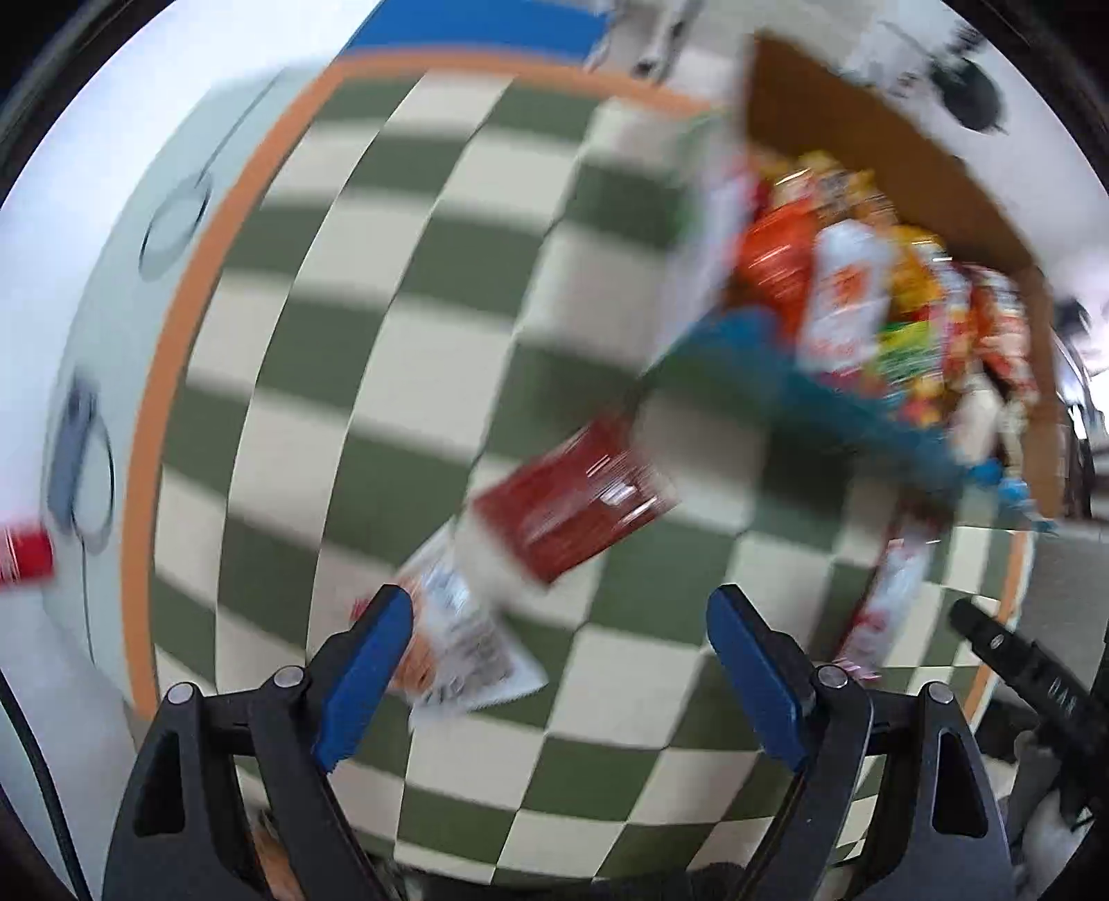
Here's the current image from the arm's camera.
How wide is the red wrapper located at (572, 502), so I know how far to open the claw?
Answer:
6.1 cm
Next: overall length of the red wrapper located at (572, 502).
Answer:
9.1 cm
